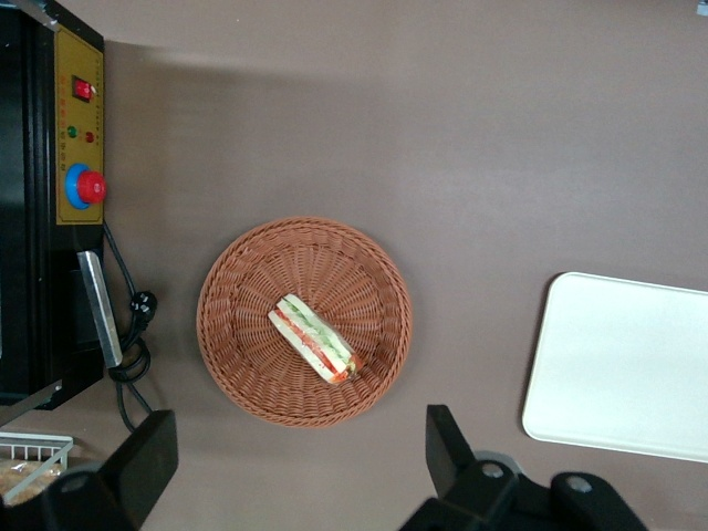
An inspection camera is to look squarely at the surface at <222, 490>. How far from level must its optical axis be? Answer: About 90 deg
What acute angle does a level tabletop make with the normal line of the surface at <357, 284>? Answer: About 86 deg
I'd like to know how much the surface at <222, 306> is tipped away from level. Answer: About 54 deg
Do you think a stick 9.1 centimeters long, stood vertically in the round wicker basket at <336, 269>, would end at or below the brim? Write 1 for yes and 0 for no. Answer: 0
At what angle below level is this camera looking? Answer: About 85 deg
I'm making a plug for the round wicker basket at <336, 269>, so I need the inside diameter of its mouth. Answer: About 27.6 centimeters
